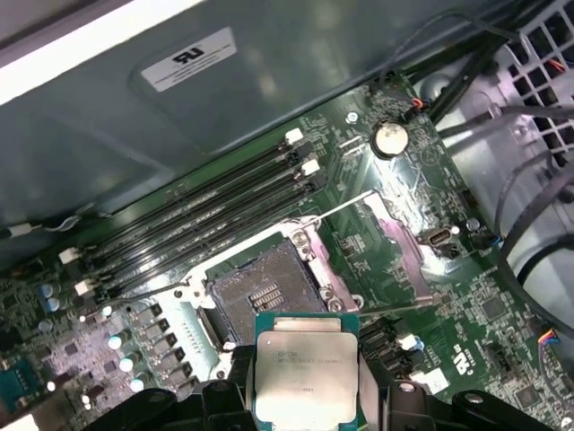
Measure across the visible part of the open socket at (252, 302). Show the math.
True size ~ 5.9 cm
Edge pixels: (222, 318), (308, 273)
Size in pixels = sqrt((308 - 222)**2 + (318 - 273)**2) = 97 px
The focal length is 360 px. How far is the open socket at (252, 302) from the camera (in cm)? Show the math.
Depth = focal length * true size / size in pixels = 360 * 5.9 / 97 = 21.9 cm
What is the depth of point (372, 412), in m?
0.12
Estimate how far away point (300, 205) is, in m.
0.22
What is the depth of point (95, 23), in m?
0.07
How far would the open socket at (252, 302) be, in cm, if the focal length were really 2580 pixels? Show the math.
Depth = focal length * true size / size in pixels = 2580 * 5.9 / 97 = 156.9 cm
